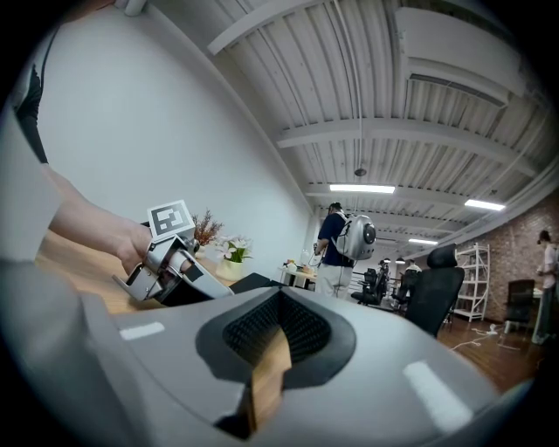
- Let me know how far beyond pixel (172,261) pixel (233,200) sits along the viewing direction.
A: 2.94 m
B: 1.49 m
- B
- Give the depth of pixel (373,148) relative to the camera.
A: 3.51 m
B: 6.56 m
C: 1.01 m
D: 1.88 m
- D
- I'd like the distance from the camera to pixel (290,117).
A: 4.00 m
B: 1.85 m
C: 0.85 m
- B
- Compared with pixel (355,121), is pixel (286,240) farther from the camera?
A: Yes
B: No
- A
